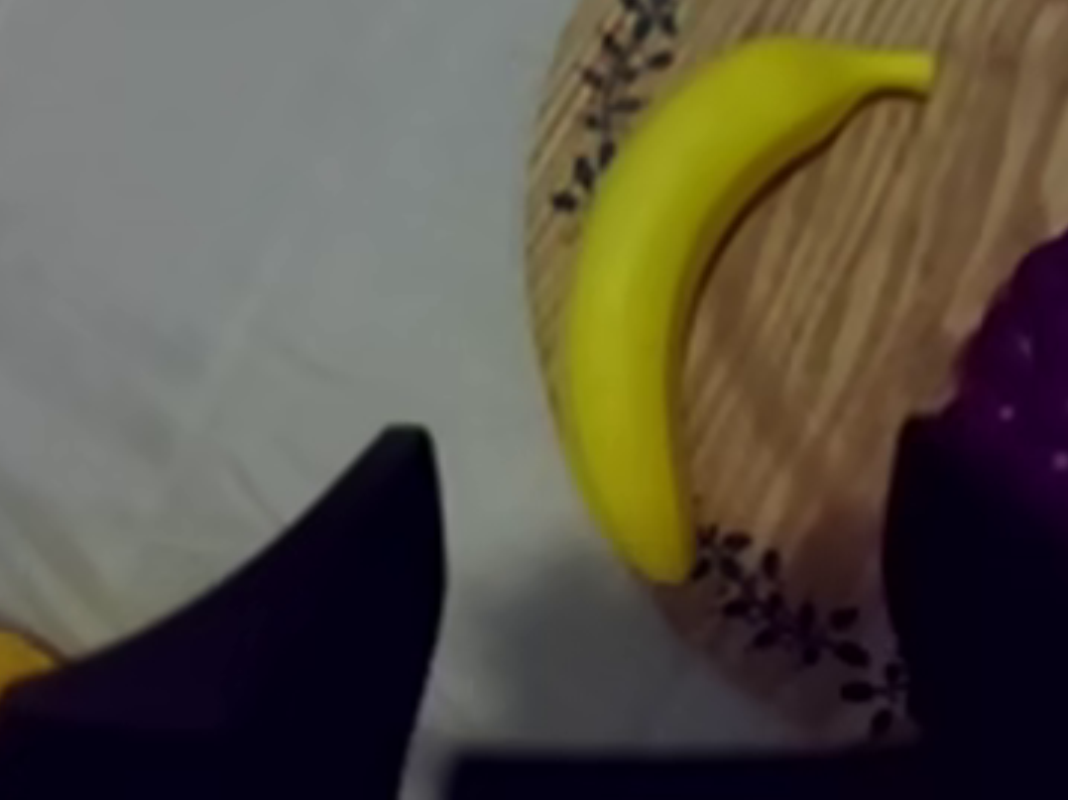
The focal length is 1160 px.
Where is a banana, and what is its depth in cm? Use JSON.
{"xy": [676, 263], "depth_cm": 29.1}
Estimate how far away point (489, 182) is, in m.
0.353
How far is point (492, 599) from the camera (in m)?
0.328
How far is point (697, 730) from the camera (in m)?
0.305
